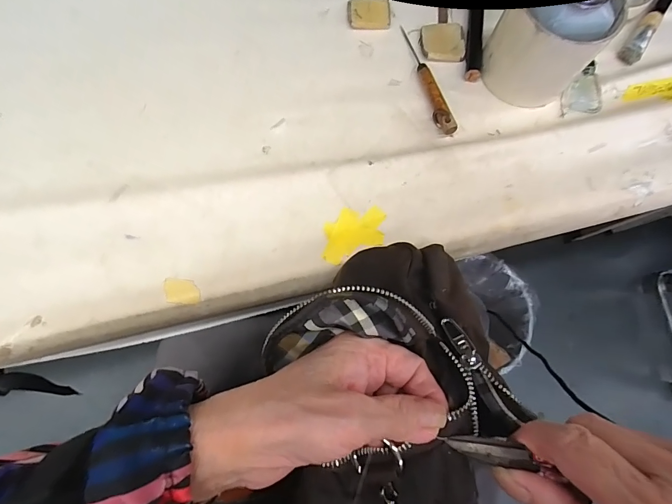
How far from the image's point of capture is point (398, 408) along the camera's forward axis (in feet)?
0.542

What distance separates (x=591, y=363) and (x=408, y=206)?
91.2 centimetres

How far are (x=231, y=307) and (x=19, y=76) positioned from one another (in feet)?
0.907

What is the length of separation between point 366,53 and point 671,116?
0.269 meters

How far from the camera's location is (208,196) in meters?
0.281

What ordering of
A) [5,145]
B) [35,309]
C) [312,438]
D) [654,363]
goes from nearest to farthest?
1. [312,438]
2. [35,309]
3. [5,145]
4. [654,363]

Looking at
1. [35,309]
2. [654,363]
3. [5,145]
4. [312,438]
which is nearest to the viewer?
[312,438]

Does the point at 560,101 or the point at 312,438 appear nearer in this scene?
the point at 312,438

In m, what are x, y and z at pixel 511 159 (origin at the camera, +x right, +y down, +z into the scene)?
(0.148, -0.078, 0.300)

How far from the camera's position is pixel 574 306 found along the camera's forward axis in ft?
3.036

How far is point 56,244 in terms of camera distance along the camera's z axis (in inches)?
10.43

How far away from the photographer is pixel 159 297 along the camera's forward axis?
26.3 centimetres

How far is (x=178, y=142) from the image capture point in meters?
0.294

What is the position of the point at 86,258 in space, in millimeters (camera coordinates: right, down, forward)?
(-185, 5, 265)

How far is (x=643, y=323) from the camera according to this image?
86.3 centimetres

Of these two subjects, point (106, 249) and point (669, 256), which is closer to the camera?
point (106, 249)

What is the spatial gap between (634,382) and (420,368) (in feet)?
3.253

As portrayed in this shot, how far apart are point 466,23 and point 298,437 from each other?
36.3cm

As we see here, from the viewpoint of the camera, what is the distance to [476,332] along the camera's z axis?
0.209m

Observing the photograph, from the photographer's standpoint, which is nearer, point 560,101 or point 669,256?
point 560,101

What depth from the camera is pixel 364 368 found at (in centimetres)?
17.5

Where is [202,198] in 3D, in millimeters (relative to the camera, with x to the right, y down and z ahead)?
(-105, -42, 281)

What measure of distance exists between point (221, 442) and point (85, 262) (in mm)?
195
